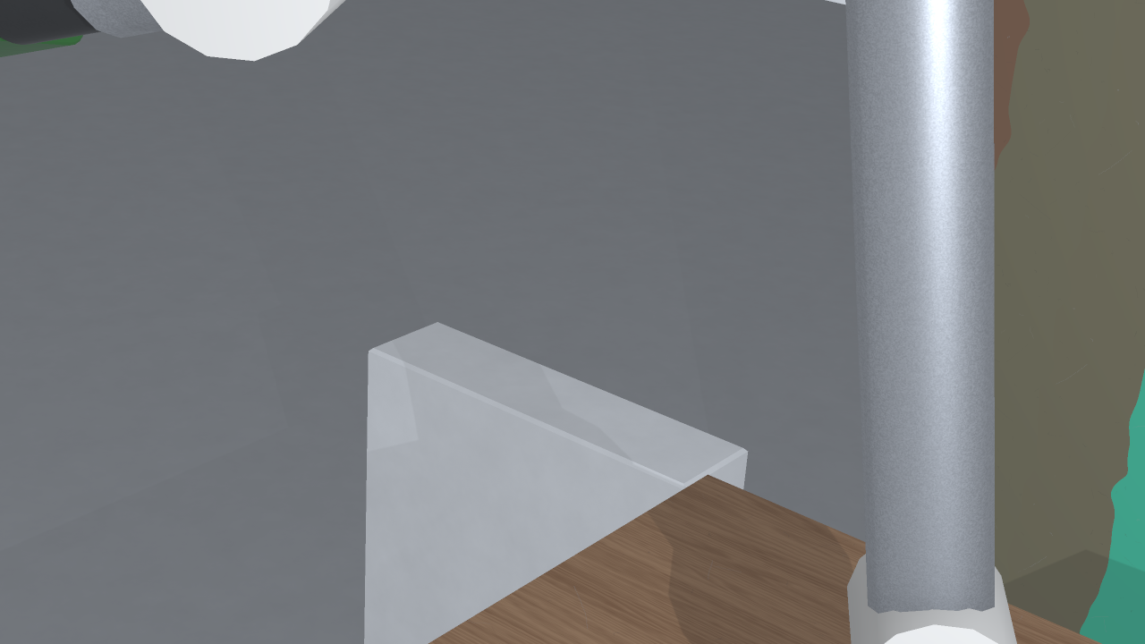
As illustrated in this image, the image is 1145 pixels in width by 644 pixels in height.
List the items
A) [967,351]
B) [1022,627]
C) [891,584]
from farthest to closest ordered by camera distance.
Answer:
1. [1022,627]
2. [891,584]
3. [967,351]

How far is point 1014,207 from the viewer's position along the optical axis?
4.045ft

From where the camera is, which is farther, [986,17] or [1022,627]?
[1022,627]

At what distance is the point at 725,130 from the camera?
433.3 centimetres

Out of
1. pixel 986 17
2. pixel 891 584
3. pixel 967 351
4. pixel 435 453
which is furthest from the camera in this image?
pixel 435 453

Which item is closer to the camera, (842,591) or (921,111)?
(921,111)

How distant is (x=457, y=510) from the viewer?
6.050 feet

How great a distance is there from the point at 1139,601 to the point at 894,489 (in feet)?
2.183

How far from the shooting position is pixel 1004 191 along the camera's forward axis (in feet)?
4.051

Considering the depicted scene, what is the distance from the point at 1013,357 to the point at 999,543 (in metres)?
0.160

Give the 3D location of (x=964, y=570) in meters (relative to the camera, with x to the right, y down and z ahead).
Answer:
(0.164, 0.104, 0.692)

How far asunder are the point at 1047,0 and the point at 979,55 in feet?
1.985

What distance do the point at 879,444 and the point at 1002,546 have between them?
2.264 feet

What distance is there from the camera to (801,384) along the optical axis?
2.948 meters

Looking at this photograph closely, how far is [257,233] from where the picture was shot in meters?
3.452

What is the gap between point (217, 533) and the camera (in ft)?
7.777

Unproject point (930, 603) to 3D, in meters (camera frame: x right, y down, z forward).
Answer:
(0.151, 0.119, 0.696)

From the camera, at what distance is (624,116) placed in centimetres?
438.7

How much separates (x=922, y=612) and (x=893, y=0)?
26.0 cm

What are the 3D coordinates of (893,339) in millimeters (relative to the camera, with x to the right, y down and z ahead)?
(127, 7, 655)

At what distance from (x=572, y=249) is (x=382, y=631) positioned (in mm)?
1594

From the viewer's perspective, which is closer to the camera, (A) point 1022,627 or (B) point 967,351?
(B) point 967,351

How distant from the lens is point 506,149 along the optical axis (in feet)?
13.341
